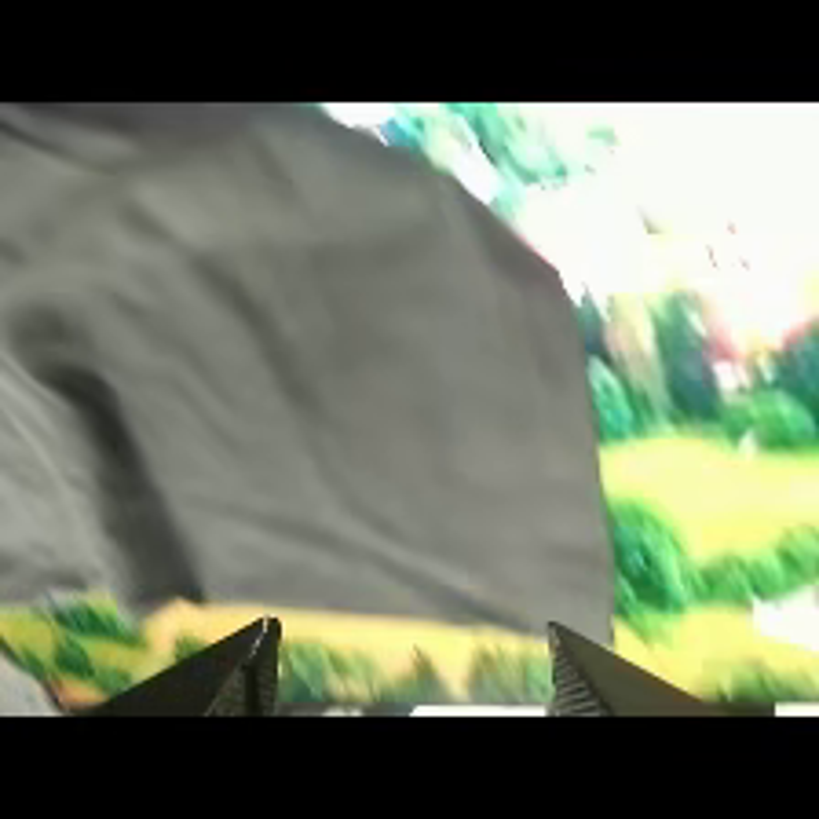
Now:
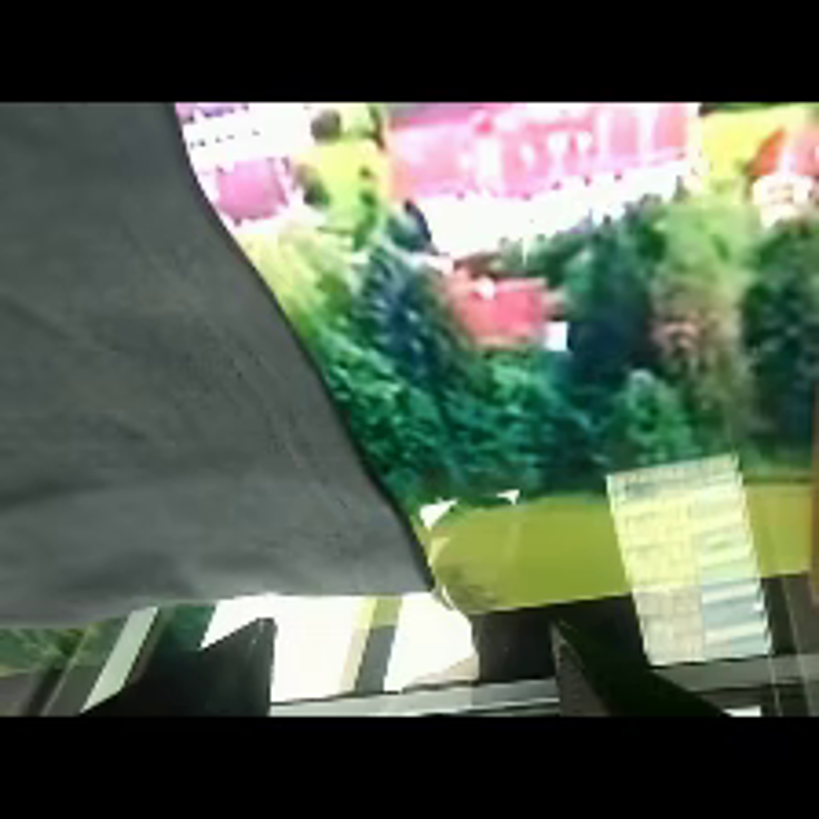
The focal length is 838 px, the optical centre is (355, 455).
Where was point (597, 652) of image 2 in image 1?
on the gripper
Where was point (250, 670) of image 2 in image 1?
on the gripper
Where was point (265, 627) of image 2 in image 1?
on the gripper
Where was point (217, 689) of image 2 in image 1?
on the gripper
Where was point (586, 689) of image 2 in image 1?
on the gripper
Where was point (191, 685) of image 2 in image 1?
on the gripper
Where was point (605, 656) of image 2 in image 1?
on the gripper
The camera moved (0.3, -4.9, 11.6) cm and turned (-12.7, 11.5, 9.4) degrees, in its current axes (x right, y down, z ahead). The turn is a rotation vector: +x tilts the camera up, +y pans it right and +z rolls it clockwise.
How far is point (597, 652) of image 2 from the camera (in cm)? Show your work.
Match in image 1: it moves with the camera, so can't triangulate
Depth by eye: about 17.0 cm
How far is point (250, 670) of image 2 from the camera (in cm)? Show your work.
Match in image 1: it moves with the camera, so can't triangulate
Depth by eye: about 17.3 cm
